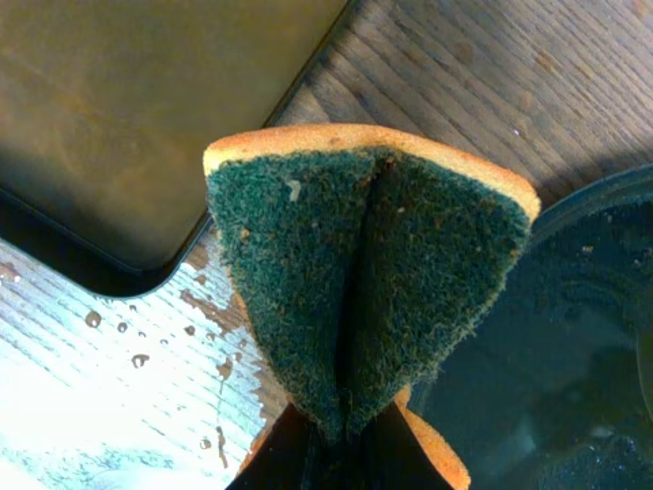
Q1. How far off is the spot at (441, 264) from whoever took this picture, in m?
A1. Roughly 0.067 meters.

Q2. How far off is the spot at (509, 456) from whoever took this picture, in m?
A2. Roughly 0.249 meters.

Q3. How far off is the spot at (23, 109) from whoever took this picture, in m?
A3. Roughly 0.206 meters.

Q4. How far off is the spot at (591, 353) from whoever took this picture, in m?
A4. Roughly 0.251 meters.

Q5. How far off is the spot at (459, 313) from whoever took this picture, in m?
A5. Roughly 0.068 meters.

Q6. How far off is the spot at (328, 97) from whoever took this picture, in m?
A6. Roughly 0.227 meters.

Q7. dist the spot at (441, 264) to the spot at (23, 109), in m?
A7. My estimate is 0.220 meters.

Q8. Find the real distance, not the image one, between the spot at (236, 409) and the spot at (328, 97). Use m.
A8. approx 0.169 meters

